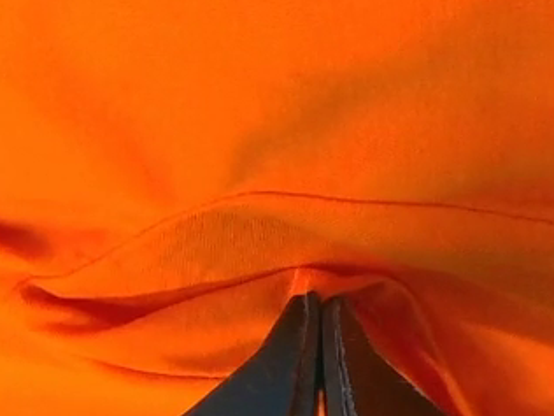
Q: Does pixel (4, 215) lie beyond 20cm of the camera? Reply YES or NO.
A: NO.
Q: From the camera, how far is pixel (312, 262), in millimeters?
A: 145mm.
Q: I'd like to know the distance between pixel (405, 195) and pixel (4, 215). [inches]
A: 3.7in.
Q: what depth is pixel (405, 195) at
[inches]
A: 4.9in.
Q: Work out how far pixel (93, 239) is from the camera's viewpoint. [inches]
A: 6.3in.
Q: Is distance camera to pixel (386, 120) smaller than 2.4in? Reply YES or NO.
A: NO.
